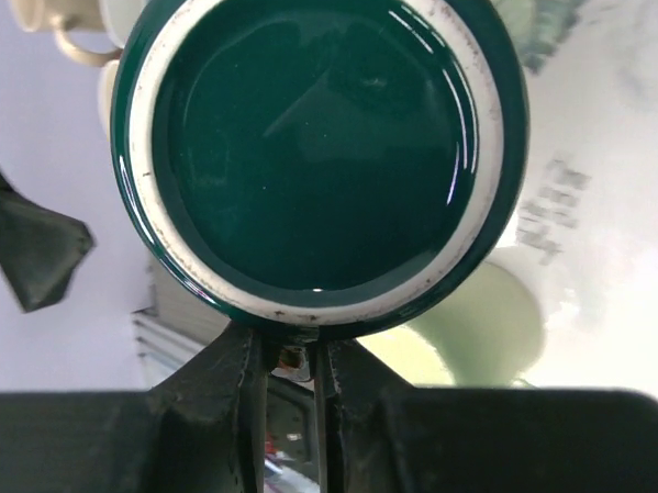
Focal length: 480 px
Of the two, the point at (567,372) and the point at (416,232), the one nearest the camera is the point at (416,232).
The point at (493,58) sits 87 millimeters from the camera.
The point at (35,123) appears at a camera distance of 619 millimeters.
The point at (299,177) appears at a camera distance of 96 millimeters.
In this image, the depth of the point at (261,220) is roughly 98 millimeters.
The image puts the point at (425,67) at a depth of 90 millimeters.
